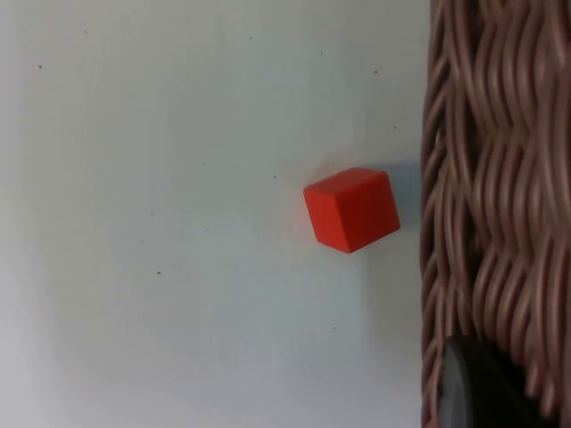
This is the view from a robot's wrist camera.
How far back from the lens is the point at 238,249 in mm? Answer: 247 mm
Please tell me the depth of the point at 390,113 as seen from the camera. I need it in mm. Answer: 272 mm
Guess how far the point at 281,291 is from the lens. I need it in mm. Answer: 260 mm
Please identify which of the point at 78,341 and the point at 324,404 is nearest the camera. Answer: The point at 78,341
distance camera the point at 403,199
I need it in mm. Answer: 284 mm
